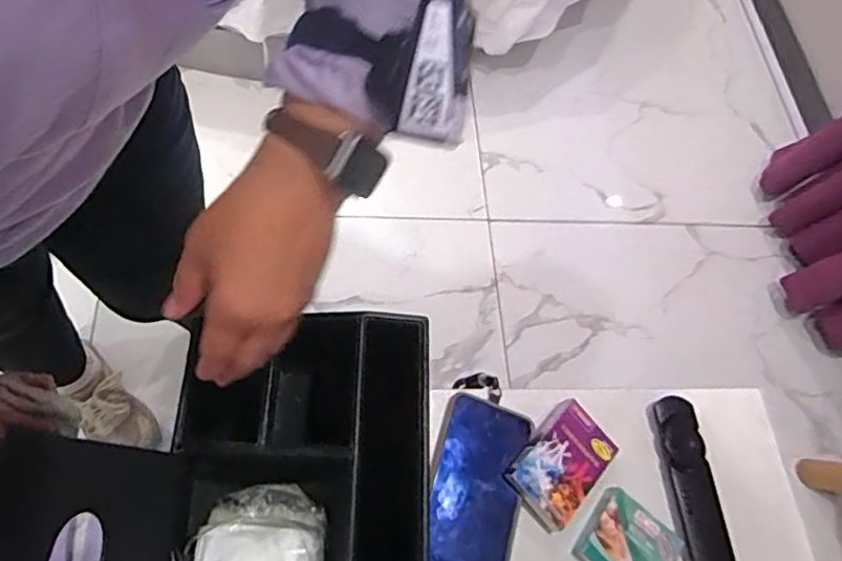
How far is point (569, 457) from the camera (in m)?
0.505
